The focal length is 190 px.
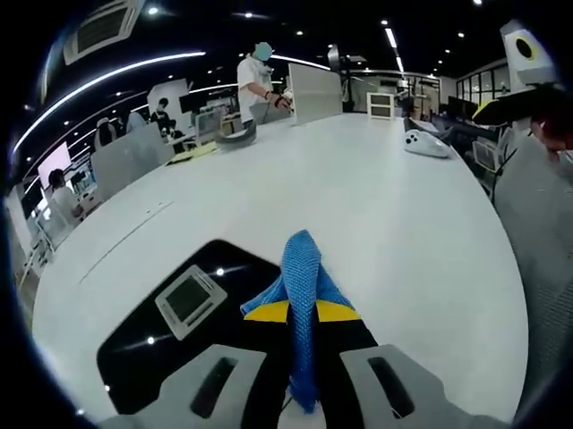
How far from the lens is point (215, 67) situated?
3967 millimetres

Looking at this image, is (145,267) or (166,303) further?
(145,267)

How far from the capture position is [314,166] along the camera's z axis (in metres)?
0.37

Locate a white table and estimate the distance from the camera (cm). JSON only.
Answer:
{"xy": [394, 214], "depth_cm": 21.3}

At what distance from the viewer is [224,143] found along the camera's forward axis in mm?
609

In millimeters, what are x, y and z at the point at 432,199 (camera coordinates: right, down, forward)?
(203, -29, 230)

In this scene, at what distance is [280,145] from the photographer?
56.6cm

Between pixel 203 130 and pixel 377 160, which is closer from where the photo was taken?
pixel 377 160

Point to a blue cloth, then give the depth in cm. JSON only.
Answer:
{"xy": [301, 268], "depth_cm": 12.2}

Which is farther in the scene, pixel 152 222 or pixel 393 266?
pixel 152 222

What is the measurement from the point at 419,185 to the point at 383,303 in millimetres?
233

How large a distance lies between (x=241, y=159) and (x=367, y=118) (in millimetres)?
966

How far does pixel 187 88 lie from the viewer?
12.961 feet

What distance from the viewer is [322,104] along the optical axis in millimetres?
1103

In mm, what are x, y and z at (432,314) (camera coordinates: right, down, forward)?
(106, 75, 106)

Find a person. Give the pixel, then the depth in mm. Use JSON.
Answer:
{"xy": [254, 79], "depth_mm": 1182}

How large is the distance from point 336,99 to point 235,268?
1511 millimetres

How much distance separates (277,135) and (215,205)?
0.55 metres

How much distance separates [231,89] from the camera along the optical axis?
4.62 m

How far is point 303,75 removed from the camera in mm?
851
